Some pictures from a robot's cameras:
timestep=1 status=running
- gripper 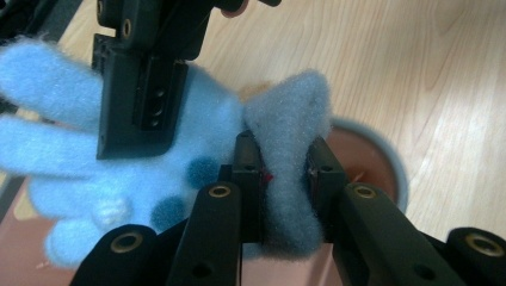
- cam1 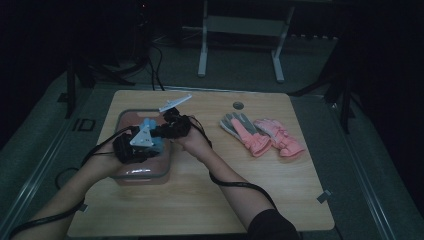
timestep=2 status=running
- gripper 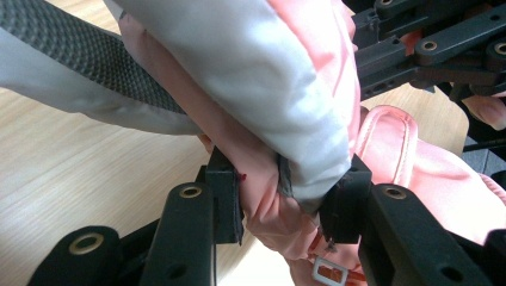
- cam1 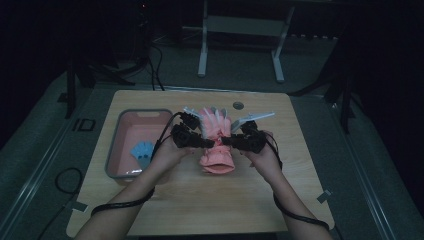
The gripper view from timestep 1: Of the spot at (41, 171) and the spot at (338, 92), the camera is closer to the spot at (41, 171).
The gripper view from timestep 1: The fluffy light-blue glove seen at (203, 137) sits 10 cm from the camera.
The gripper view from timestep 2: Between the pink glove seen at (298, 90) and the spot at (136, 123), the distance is 6 cm.
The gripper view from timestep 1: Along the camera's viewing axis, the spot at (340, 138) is 16 cm out.
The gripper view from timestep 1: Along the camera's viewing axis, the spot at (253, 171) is 7 cm out.
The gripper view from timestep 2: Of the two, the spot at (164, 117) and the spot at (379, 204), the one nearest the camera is the spot at (379, 204).
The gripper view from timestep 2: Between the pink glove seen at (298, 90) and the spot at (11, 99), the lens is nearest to the pink glove seen at (298, 90).
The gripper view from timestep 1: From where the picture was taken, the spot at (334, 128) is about 16 cm away.
